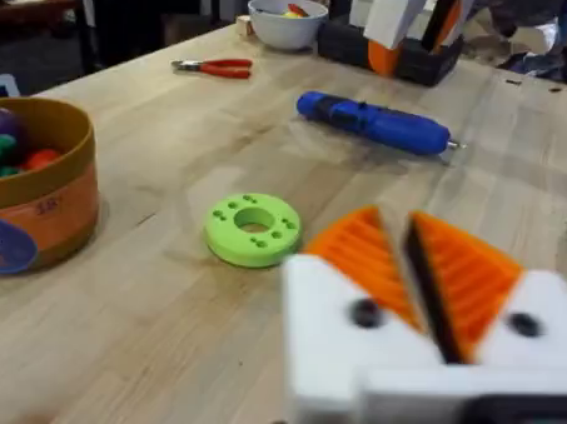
physical length of the blue screwdriver near 408,131 ... 228 millimetres.
required jaw opening for the blue screwdriver near 408,131 ... 43 millimetres.
the white bowl near 286,34 → the blue screwdriver near 408,131 length ... 373 millimetres.
estimated depth of the blue screwdriver near 408,131 ... 564 millimetres.
